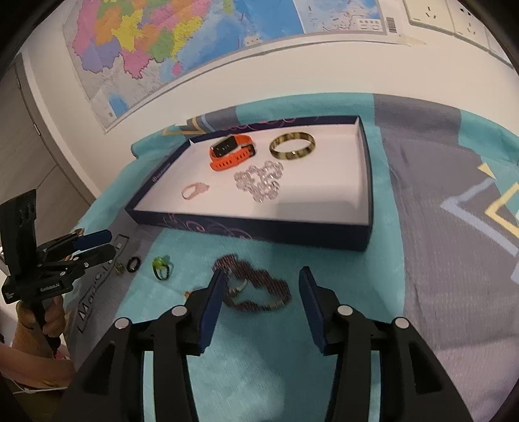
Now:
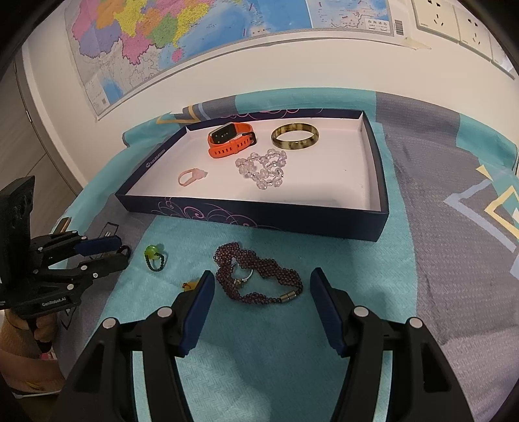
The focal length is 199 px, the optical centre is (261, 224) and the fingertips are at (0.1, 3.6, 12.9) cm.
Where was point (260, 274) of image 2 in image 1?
[253, 284]
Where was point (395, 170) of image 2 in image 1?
[390, 176]
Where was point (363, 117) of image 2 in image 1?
[358, 122]
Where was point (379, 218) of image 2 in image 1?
[365, 229]
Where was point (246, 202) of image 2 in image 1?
[240, 218]
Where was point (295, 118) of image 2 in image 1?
[292, 127]
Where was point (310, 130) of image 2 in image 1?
[308, 138]
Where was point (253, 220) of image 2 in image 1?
[248, 234]
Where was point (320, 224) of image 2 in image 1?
[308, 237]
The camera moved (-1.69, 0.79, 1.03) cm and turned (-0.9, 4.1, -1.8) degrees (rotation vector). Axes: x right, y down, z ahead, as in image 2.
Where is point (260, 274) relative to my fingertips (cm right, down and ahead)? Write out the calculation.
Same point in image 1: (253, 284)
Lens distortion: small
Without the rotation = (253, 284) rotated by (0.9, -4.1, 1.8) degrees = (237, 280)
Disparity in x = 237 - 260 = -23 px
Pixels from centre = 237 - 261 = -24 px
Depth = (focal length * move right - pixels from centre * move ahead) / disparity = (199 * (-1.69) - (-24) * 1.03) / (-23) = (-336.31 - (-24.72)) / (-23) = -311.59 / (-23) = 13.5 cm
Right of the camera = (x - centre x) * depth / focal length = (260 - 261) * 13.5 / 199 = -0.1 cm
Down from the camera = (y - centre y) * depth / focal length = (274 - 224) * 13.5 / 199 = 3.4 cm
From the fingertips = (right, down, depth) - fingertips = (-0.1, 3.4, 13.5) - (0.1, 3.6, 12.9) = (-0.2, -0.2, 0.6) cm
Between the fingers? maybe
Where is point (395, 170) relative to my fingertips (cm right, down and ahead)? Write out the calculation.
Same point in image 1: (390, 176)
Lens distortion: too large to triangulate
Estimated depth ≈ 16.8 cm
Right of the camera ≈ 14.1 cm
Down from the camera ≈ -5.7 cm
From the fingertips = (right, down, depth) - fingertips = (14.1, -5.7, 16.8) - (0.1, 3.6, 12.9) = (14.0, -9.3, 3.9) cm
Between the fingers? no
